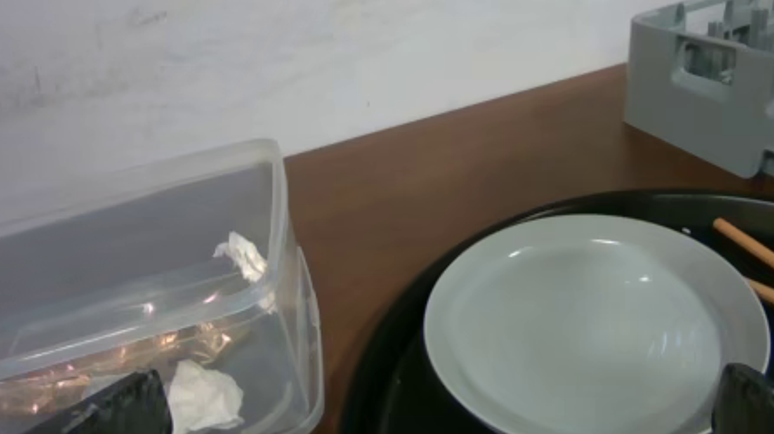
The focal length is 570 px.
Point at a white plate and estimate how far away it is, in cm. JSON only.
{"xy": [592, 313], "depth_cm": 34.6}
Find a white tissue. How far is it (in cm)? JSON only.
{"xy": [207, 394], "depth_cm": 28.9}
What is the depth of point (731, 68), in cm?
44.7
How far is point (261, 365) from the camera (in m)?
0.279
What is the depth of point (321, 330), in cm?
37.4
